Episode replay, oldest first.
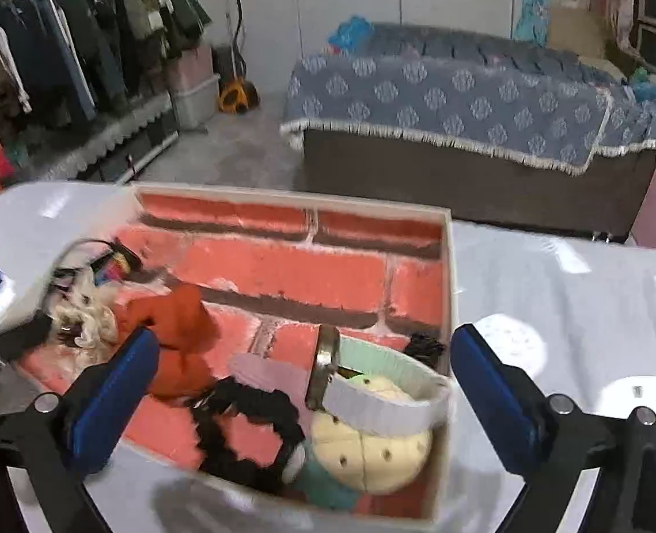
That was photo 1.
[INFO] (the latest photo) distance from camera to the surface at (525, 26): 2.21 m
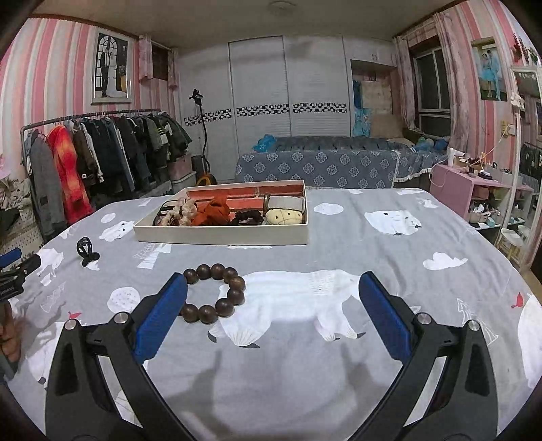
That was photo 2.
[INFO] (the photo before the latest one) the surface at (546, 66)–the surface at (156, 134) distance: 2.77 m
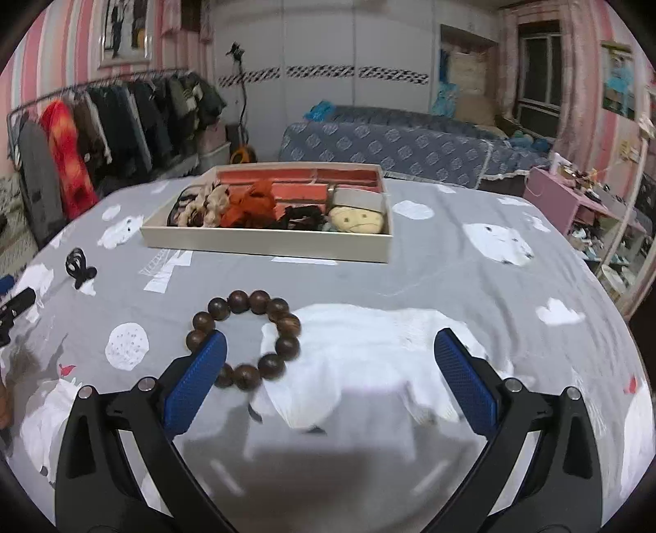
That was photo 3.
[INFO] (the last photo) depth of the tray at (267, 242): 0.27 m
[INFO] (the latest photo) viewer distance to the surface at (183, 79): 1.58 m
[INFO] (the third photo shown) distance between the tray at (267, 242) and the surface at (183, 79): 2.43 m
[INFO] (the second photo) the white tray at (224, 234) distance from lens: 0.32 m
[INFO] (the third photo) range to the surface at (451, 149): 1.28 m
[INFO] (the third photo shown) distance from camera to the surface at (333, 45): 2.34 m
